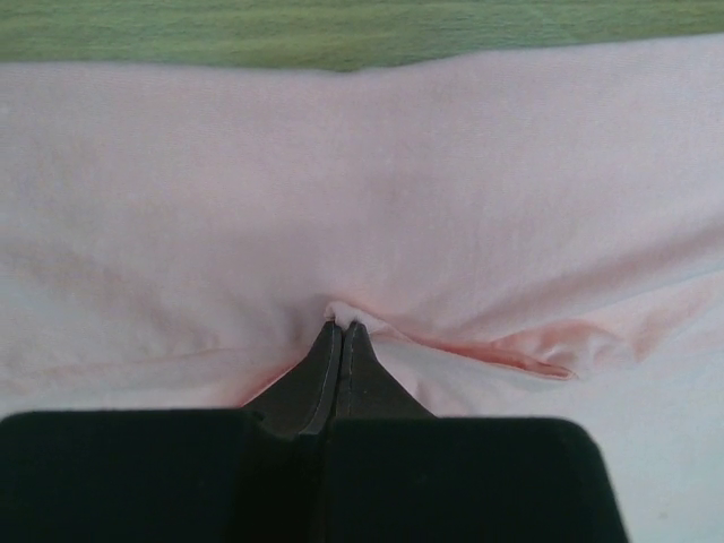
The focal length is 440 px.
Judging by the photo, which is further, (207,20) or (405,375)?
(405,375)

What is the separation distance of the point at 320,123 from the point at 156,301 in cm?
7.8

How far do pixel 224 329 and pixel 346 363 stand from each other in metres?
0.065

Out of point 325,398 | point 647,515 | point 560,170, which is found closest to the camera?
point 325,398

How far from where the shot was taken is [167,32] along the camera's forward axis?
12.3 cm

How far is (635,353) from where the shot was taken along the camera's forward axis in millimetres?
174

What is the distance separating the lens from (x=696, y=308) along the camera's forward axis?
171mm

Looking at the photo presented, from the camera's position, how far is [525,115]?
0.140 m

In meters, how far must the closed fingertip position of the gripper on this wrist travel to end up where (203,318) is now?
0.049

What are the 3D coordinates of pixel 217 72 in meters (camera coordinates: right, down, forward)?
(-0.042, -0.059, 0.126)

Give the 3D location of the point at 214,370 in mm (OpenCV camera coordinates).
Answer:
(-53, 33, 156)

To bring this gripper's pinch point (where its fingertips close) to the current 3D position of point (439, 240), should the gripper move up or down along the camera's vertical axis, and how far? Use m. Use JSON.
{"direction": "up", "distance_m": 0.031}

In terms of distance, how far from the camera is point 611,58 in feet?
0.453

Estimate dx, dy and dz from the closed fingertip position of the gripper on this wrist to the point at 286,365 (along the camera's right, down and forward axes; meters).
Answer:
(-0.022, 0.013, 0.009)

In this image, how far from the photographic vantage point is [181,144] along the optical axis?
0.427 feet

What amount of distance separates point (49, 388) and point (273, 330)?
79mm

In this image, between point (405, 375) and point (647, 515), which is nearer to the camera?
point (405, 375)

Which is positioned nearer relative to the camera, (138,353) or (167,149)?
(167,149)

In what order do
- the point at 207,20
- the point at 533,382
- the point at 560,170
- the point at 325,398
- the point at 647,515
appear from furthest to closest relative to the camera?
the point at 647,515
the point at 533,382
the point at 560,170
the point at 207,20
the point at 325,398

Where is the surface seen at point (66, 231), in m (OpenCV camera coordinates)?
(-0.092, -0.014, 0.134)

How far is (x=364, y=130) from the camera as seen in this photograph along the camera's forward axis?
0.136 metres

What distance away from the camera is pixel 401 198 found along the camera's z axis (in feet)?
0.477

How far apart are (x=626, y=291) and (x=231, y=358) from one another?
0.146 metres

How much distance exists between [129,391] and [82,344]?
0.023 meters

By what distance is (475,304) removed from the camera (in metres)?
0.160

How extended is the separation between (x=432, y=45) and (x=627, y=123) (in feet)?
0.230

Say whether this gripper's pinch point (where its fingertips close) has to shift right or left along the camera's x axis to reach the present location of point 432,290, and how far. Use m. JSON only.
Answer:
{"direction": "right", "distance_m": 0.030}
